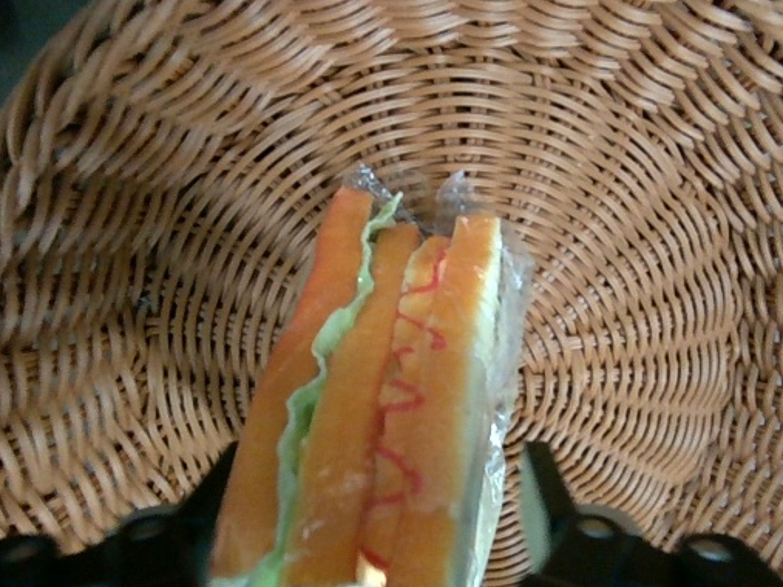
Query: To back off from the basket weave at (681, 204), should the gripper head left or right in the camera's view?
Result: Left
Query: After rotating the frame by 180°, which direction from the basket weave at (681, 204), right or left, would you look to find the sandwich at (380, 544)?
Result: Right
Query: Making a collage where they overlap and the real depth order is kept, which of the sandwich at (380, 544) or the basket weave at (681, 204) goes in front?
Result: The sandwich
